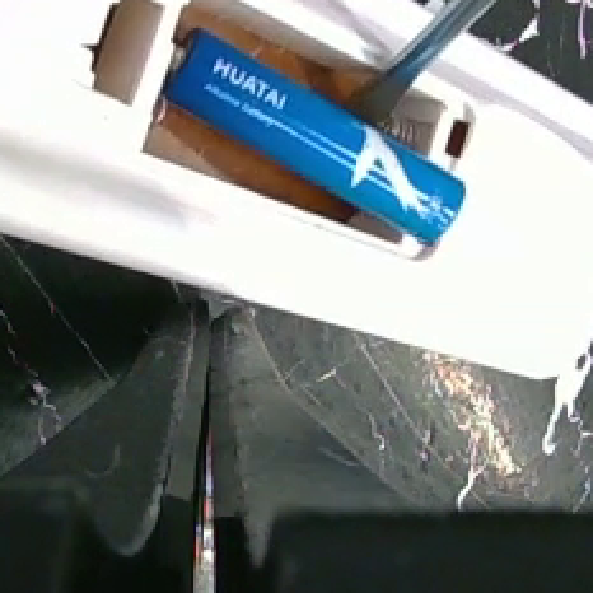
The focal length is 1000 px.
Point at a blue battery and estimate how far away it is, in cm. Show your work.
Location: (268, 113)
Endpoints: (295, 172), (333, 105)
Size in the image = sqrt((333 - 295)^2 + (172 - 105)^2) = 77 px
Real size: about 1.0 cm
Depth = focal length * real size / size in the image = 1000 * 1.0 / 77 = 13.0 cm
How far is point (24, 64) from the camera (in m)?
0.114
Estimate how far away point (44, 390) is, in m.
0.141
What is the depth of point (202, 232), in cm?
12.9
